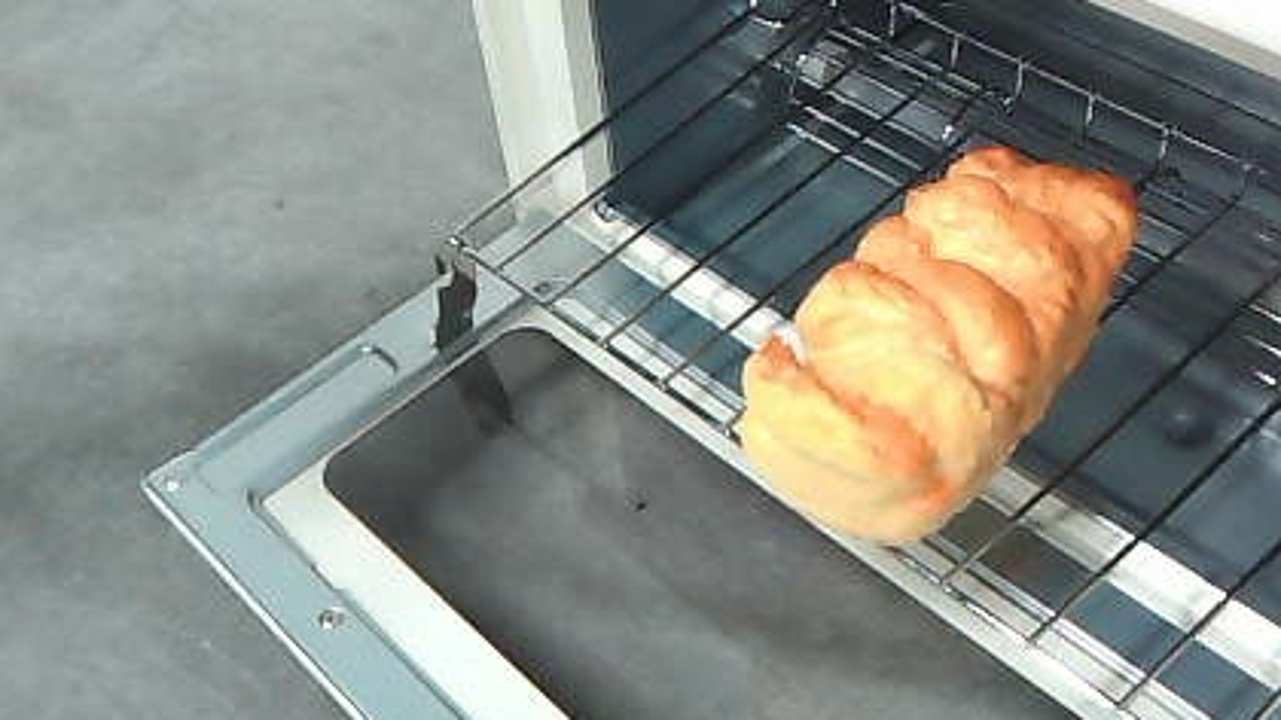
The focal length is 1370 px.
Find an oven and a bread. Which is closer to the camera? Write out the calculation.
Oven: pixel (672, 700), depth ≈ 39.7 cm
Bread: pixel (928, 349), depth ≈ 29.9 cm
Compare the depths: 29.9 < 39.7
Closer: bread
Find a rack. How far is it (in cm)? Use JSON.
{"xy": [1255, 440], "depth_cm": 39.3}
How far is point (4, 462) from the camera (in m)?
0.494
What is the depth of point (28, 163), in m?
0.596
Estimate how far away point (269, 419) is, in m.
0.467
